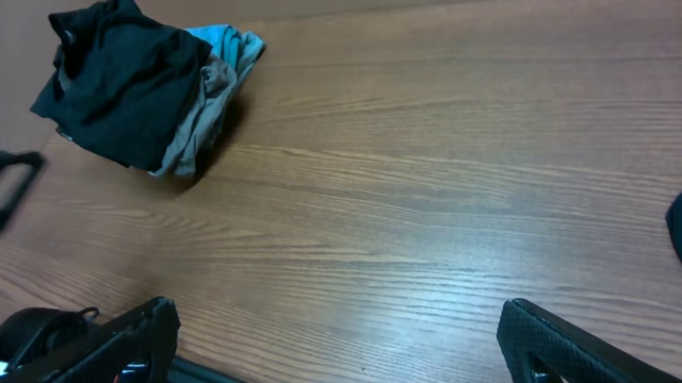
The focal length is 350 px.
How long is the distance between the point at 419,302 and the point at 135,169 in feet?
2.081

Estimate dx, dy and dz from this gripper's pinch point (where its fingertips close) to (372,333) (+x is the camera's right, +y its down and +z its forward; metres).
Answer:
(0.044, 0.149, 0.346)

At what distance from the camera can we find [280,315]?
0.487 m

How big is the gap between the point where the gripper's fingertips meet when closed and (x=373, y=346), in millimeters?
378

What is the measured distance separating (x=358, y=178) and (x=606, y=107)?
0.375m

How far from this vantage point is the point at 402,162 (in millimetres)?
550

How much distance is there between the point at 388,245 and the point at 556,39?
0.455 m

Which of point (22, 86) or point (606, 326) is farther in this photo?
point (22, 86)

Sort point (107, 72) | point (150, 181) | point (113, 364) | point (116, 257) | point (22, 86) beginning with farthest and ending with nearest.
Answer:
point (22, 86) > point (150, 181) > point (116, 257) > point (107, 72) > point (113, 364)

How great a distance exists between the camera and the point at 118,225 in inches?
26.19

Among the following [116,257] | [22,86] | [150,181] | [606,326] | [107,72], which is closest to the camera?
[606,326]

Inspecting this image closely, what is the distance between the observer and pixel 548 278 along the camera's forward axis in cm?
41.2

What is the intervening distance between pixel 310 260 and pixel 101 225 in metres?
0.459

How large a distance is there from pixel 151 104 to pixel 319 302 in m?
0.415

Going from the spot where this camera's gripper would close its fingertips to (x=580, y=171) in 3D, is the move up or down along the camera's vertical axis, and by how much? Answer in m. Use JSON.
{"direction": "up", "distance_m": 0.059}

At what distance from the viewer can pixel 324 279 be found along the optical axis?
0.494 m

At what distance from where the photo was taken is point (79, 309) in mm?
594

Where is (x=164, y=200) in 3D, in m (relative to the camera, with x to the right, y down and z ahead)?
(-0.332, 0.020, 0.661)

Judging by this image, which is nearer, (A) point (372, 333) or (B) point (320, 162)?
(A) point (372, 333)

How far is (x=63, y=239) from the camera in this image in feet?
2.267

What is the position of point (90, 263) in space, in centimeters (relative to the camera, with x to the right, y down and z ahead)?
(-46.3, 13.7, 63.9)

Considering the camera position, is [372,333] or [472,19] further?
[472,19]

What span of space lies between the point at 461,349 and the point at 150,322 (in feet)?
1.327

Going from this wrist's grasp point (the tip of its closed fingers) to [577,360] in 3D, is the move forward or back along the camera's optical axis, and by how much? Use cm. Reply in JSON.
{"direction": "back", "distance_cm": 2.9}

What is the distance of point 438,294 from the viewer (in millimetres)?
440

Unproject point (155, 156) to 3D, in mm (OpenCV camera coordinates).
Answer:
(-308, -56, 580)

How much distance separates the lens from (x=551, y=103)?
0.523 metres
